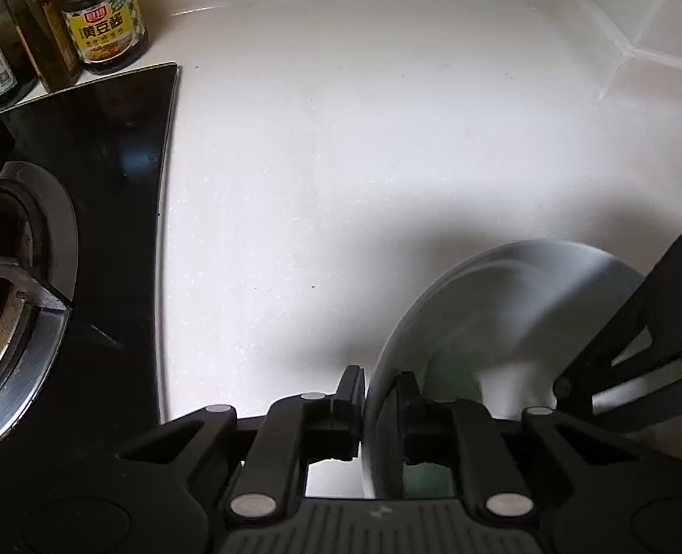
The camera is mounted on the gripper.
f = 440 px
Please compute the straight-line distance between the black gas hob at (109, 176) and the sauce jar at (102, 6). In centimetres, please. 13.7 cm.
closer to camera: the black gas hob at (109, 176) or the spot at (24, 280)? The spot at (24, 280).
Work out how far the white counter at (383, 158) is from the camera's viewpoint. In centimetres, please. 26.5 cm.
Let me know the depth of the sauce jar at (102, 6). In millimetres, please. 241 mm.
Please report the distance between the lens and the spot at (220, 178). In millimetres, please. 254 mm.
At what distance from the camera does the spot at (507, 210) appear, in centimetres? 25.2 cm.
